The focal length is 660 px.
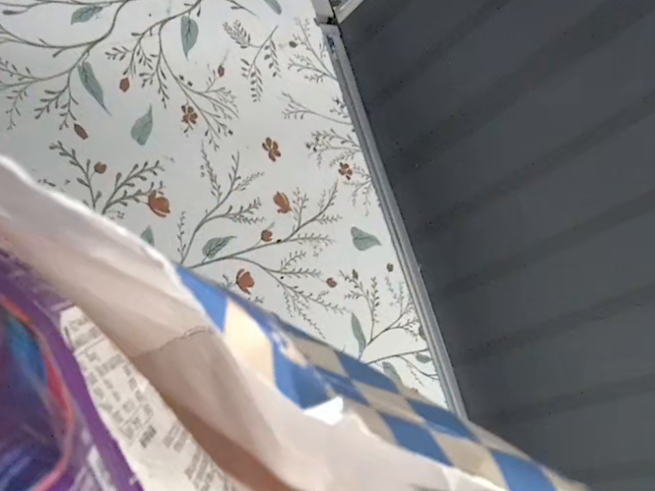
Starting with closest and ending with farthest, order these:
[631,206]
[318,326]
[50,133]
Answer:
[50,133]
[318,326]
[631,206]

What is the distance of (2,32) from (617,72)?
41.5 centimetres

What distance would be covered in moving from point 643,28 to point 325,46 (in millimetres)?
218

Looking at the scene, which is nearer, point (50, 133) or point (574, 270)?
point (50, 133)

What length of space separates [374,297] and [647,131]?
20.4cm

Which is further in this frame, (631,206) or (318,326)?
(631,206)

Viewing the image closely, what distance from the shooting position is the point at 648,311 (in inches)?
21.10

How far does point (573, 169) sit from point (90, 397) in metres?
0.52

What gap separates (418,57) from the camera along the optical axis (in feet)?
2.15

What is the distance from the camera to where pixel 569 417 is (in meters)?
0.57

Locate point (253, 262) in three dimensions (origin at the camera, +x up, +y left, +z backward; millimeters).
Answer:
(-12, 53, -457)

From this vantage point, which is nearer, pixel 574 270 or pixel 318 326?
pixel 318 326

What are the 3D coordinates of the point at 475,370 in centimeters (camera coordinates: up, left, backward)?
(-10.8, -12.5, -62.7)

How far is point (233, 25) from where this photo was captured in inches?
20.85

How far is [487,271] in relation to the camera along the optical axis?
0.61 metres

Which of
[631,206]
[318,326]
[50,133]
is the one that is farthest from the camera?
[631,206]

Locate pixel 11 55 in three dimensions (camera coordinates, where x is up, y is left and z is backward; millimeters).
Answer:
(105, 186, -383)

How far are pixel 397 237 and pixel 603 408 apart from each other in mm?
203

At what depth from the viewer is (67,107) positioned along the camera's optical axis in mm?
397

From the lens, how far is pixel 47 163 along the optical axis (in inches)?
14.66

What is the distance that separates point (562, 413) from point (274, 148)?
1.003 feet

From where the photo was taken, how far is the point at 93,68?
1.384 ft

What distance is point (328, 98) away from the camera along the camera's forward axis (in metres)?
0.58
